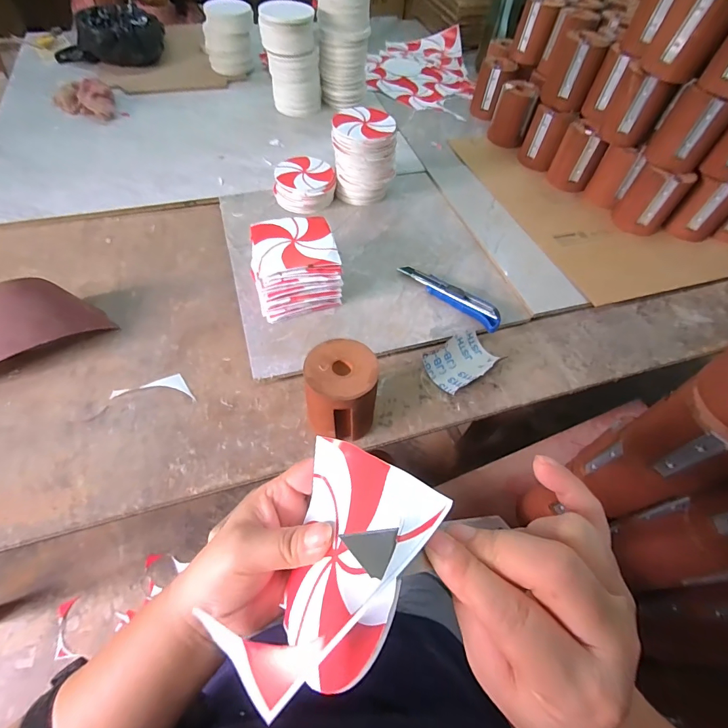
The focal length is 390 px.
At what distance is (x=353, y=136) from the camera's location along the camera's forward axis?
594mm

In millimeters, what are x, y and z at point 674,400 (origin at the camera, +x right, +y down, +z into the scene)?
(284, 33, 357)

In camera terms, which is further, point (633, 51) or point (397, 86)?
point (397, 86)

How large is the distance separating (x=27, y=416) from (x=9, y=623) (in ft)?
2.596

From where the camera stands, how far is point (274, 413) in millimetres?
480

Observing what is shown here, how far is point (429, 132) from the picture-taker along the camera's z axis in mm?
843

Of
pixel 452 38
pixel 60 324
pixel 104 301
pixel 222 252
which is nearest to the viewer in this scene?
pixel 60 324

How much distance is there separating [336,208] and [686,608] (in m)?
0.711

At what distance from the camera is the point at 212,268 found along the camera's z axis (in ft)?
2.018

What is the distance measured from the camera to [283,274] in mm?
488

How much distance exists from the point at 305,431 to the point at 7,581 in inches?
39.15

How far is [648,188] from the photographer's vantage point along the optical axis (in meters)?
0.646

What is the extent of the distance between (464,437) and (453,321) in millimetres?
546

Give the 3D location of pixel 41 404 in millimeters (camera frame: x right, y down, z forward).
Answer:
(-388, 49, 469)

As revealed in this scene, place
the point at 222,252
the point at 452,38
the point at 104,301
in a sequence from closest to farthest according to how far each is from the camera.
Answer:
the point at 104,301, the point at 222,252, the point at 452,38

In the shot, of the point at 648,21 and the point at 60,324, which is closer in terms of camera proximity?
the point at 60,324

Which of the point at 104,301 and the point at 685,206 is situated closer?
the point at 104,301

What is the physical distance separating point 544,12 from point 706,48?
357 mm

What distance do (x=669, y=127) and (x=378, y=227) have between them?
0.478m

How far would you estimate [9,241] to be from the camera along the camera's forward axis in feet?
2.011

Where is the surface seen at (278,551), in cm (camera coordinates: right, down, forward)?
(-4.4, 9.7, 20.1)

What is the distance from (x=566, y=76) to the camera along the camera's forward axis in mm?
690

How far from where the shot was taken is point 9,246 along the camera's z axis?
60.8cm
